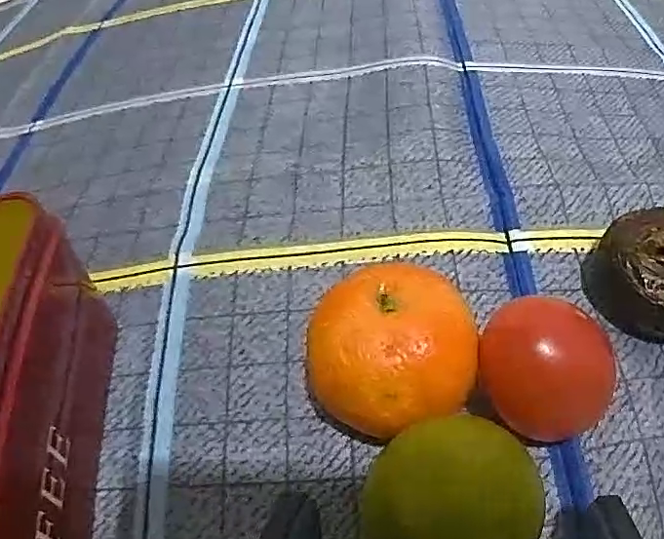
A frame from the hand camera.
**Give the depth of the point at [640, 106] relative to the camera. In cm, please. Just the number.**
22.1

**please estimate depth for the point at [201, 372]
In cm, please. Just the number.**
15.9

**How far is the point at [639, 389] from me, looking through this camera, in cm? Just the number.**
13.8

